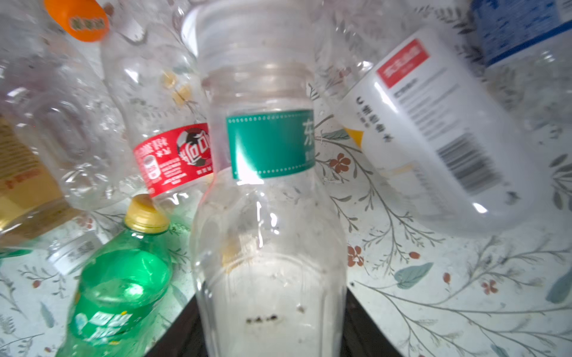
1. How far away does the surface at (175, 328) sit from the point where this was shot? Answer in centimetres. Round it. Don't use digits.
Six centimetres
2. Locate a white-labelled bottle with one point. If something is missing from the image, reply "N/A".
(433, 129)
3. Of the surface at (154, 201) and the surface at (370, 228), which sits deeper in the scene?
The surface at (370, 228)
